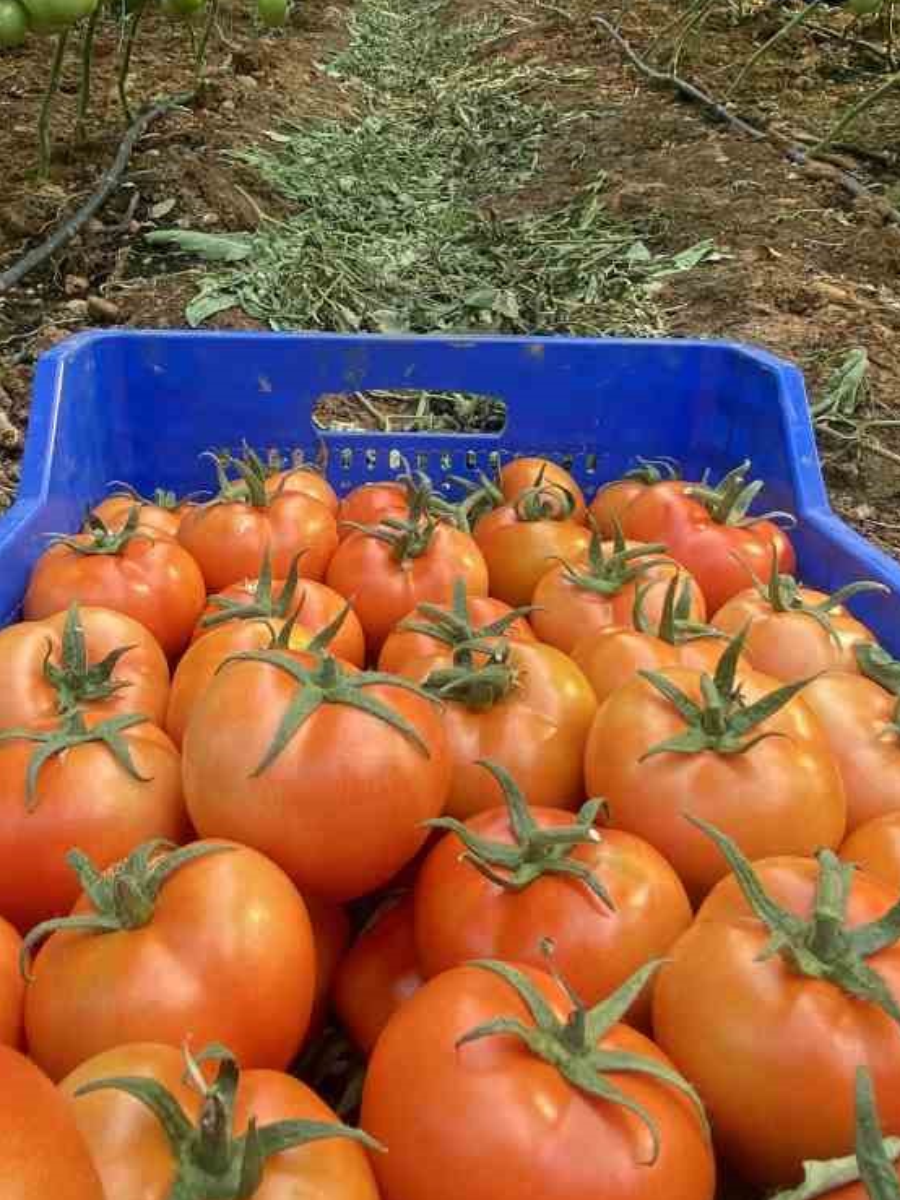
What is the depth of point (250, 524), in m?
0.407
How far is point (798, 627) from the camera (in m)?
0.339
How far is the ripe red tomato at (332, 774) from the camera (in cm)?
27.7
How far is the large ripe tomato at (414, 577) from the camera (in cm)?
38.7
